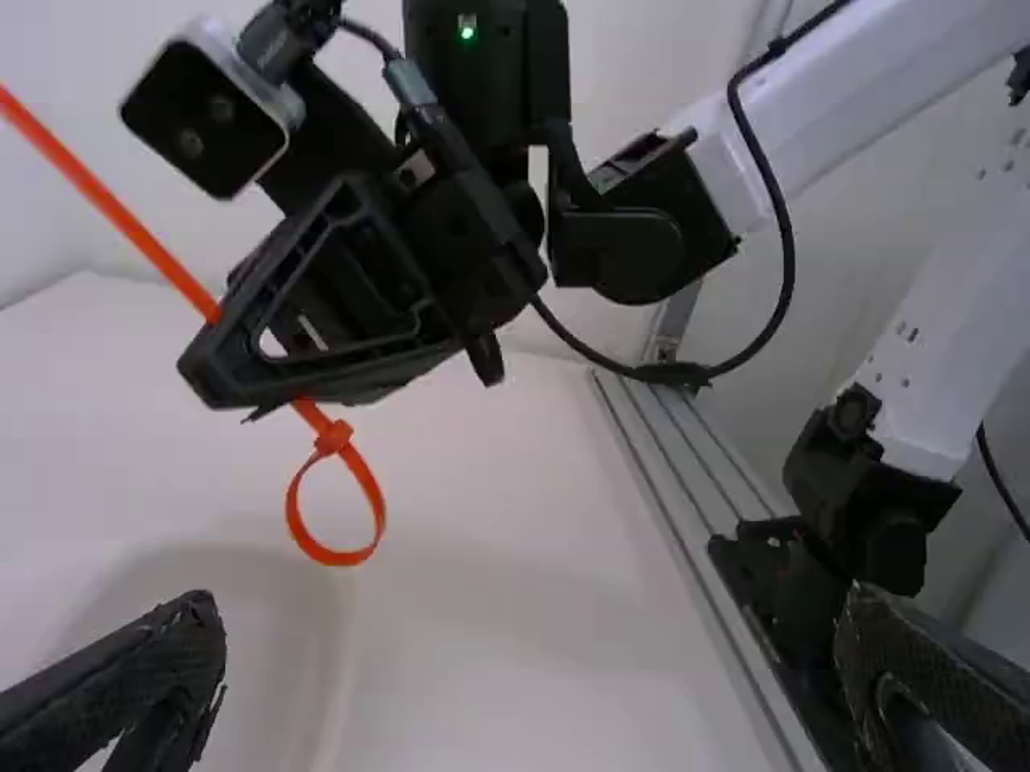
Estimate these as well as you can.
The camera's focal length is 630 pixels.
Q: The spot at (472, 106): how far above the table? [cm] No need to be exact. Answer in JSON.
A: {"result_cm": 31}
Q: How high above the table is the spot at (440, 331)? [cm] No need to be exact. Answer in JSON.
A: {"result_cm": 24}
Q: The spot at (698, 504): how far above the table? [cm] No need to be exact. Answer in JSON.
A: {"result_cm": 3}
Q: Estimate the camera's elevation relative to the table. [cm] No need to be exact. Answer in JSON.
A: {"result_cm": 32}
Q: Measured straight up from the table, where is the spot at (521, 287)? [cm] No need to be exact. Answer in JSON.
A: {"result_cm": 26}
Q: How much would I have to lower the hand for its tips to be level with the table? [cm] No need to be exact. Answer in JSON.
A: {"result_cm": 25}
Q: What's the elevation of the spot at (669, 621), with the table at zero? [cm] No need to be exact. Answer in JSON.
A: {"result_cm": 0}
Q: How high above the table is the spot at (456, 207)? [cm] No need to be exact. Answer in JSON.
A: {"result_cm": 28}
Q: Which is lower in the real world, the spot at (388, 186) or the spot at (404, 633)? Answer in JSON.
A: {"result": "spot at (404, 633)"}
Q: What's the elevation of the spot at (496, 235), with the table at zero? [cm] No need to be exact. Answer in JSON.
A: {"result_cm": 28}
